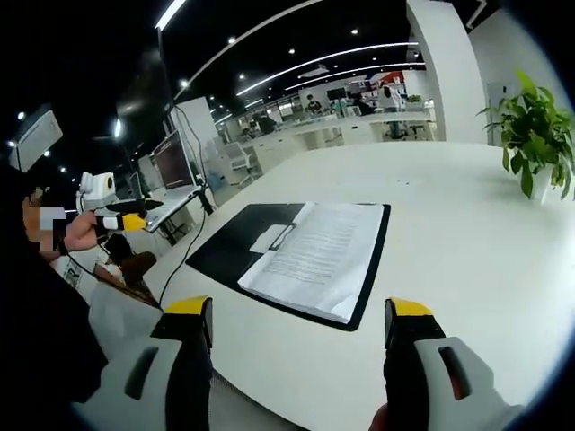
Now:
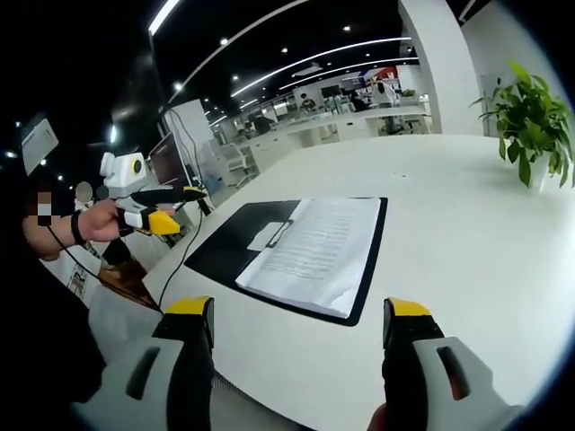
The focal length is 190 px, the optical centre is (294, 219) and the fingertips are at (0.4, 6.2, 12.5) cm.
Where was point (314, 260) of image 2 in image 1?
[316, 265]
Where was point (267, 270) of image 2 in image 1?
[269, 273]
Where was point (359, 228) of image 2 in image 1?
[362, 235]
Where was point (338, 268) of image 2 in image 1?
[339, 273]
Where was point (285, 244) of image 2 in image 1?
[287, 248]
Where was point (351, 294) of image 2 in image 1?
[352, 300]
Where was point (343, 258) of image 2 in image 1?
[345, 264]
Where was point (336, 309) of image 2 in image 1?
[337, 314]
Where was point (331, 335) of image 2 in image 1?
[331, 339]
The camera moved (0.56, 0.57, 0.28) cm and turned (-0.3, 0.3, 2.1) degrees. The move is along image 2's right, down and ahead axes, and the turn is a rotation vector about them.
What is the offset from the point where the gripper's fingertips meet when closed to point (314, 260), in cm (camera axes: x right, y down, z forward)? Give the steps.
Match in image 1: (316, 265)
Lens distortion: small
Without the rotation = (316, 265) rotated by (0.3, -0.3, -2.1) degrees = (317, 263)
Disparity in x = 317 − 314 = 3 px, too small to triangulate
Depth by eye ≈ 31.8 cm
Right of the camera = (x − centre x) × depth ÷ focal length = (314 − 294) × 31.8 ÷ 190 = 3.3 cm
Down from the camera = (y − centre y) × depth ÷ focal length = (260 − 219) × 31.8 ÷ 190 = 6.9 cm
Offset = (right, down, depth) − fingertips = (3.3, 6.9, 31.8) − (0.4, 6.2, 12.5) = (2.9, 0.7, 19.3) cm
Would the fingertips close on that exact spot? no
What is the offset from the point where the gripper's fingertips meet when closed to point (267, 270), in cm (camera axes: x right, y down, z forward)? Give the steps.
Match in image 1: (269, 273)
Lens distortion: small
Without the rotation = (269, 273) rotated by (0.3, -0.3, -2.1) degrees = (270, 273)
Disparity in x = 270 − 267 = 3 px, too small to triangulate
Depth by eye ≈ 33.6 cm
Right of the camera ≈ -5.0 cm
Down from the camera ≈ 9.3 cm
Offset = (right, down, depth) − fingertips = (-5.0, 9.3, 33.6) − (0.4, 6.2, 12.5) = (-5.4, 3.1, 21.1) cm
Would the fingertips close on that exact spot? no
